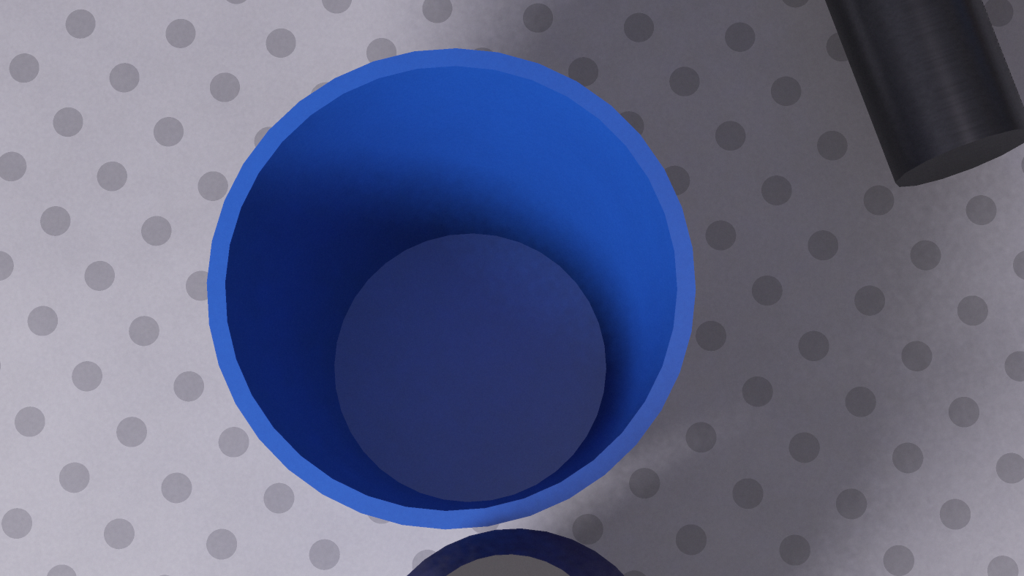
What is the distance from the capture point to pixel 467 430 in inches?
28.64

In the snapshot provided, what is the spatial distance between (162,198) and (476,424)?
0.073m

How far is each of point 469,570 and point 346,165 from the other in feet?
0.358

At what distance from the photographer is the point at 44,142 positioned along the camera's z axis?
0.744 m

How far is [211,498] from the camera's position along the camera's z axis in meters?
0.731

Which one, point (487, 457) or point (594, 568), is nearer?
point (594, 568)

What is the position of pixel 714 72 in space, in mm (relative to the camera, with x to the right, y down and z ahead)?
(38, -40, 742)

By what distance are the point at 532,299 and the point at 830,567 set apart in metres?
0.073

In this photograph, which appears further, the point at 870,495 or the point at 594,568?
the point at 870,495

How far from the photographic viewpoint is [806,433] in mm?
730

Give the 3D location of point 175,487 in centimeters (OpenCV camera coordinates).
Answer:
(-6.2, 3.6, 73.1)

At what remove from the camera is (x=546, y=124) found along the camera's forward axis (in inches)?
26.41

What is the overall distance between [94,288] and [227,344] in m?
0.095

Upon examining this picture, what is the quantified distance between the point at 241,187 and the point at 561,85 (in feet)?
0.181

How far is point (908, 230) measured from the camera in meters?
0.736

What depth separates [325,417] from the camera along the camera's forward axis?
708 mm

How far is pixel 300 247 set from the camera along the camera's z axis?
690 millimetres

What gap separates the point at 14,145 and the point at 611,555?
0.442ft

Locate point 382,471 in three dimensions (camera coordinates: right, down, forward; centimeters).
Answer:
(-2.3, 3.3, 72.4)

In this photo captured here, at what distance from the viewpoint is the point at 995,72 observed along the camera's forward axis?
717 mm
